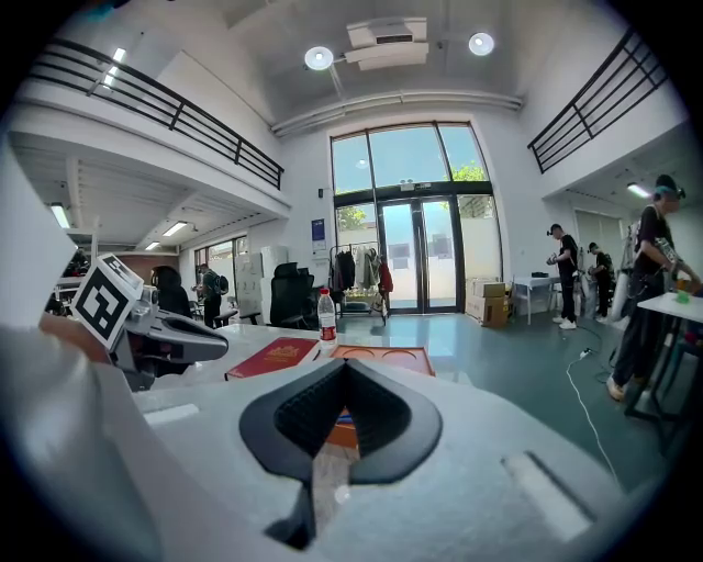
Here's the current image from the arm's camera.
distance camera the container near [385, 355]
=> 0.39 m
So how far away from us is pixel [345, 263] in this picture?
=> 3.10 m
Quick one: depth of pixel [369, 233]?
=> 3.44 m
Say the depth of pixel [361, 141].
=> 3.34 m
Need depth of pixel [434, 305] from the camera.
=> 3.17 m
distance camera pixel [409, 273]
=> 3.28 m
Give the depth of pixel [421, 303] relative to the camera.
=> 3.22 m
